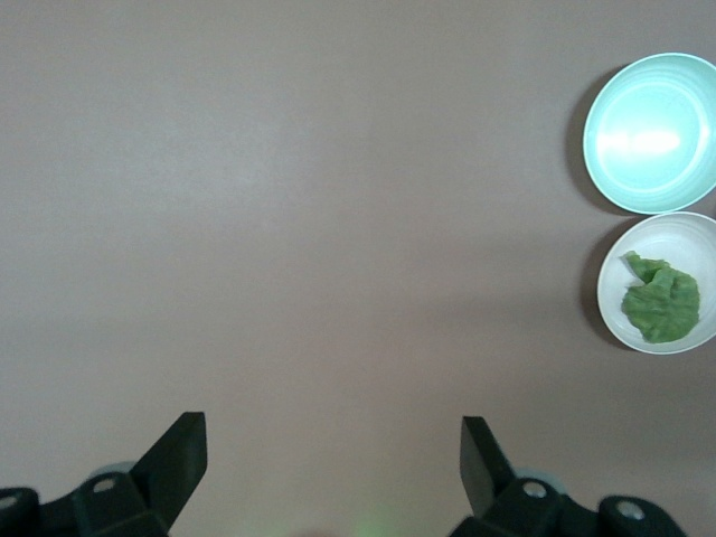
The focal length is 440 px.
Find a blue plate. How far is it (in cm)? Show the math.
Position in the image: (650, 148)
Edge pixels: (649, 56), (649, 213)
Size in pixels = 213 - 56 = 157 px
Real size ≈ 19.6 cm
Distance from the camera = focal length · real size / size in pixels = 440 · 19.6 / 157 = 54.9 cm
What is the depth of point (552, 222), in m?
0.595
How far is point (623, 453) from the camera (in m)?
0.653
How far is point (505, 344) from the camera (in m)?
0.626
